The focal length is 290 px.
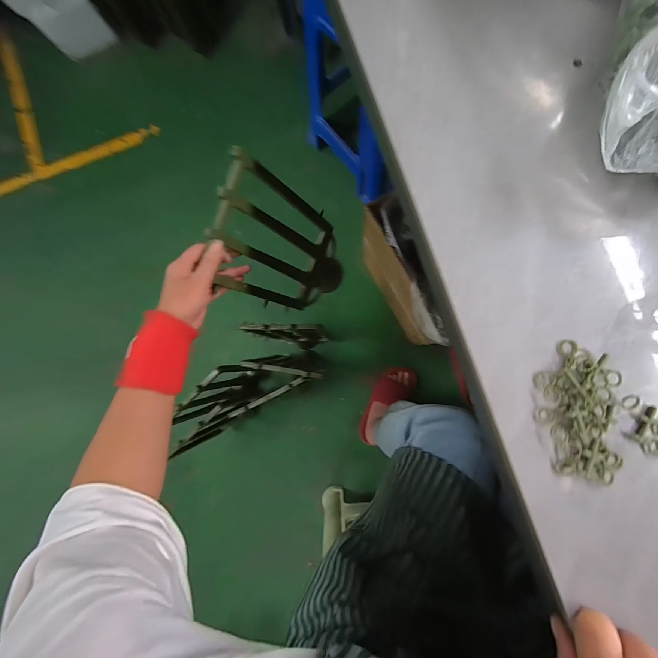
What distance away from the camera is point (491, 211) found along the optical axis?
0.248 m

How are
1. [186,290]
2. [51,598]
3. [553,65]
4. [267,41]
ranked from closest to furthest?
[51,598]
[553,65]
[186,290]
[267,41]

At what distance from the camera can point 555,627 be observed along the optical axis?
22.5 cm

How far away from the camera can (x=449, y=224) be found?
9.83 inches

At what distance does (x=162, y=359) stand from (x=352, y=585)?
0.387m

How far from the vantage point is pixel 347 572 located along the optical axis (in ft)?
1.312

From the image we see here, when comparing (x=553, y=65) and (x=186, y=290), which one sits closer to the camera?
(x=553, y=65)

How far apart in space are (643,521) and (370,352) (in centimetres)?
72.9

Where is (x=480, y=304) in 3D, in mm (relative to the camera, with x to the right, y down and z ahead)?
(128, -20, 243)

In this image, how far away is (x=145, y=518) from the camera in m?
0.287

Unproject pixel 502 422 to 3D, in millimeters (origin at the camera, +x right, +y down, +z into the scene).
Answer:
(140, 75, 232)

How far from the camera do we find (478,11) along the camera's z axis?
0.263m

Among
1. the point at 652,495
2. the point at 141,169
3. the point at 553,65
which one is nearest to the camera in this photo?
the point at 652,495

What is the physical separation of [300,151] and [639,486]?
147.1 centimetres

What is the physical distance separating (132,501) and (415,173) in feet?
1.350

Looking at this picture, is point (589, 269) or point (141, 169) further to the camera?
point (141, 169)

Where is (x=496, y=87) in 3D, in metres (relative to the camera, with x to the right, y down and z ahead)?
(0.149, -0.215, 0.256)

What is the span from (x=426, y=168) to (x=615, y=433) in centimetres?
26.1

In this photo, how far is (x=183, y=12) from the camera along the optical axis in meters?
1.006

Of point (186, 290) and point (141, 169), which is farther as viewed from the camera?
point (141, 169)

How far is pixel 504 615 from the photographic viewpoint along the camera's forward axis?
1.185 feet

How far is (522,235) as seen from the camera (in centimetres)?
24.2

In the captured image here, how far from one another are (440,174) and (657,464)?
28.4 cm
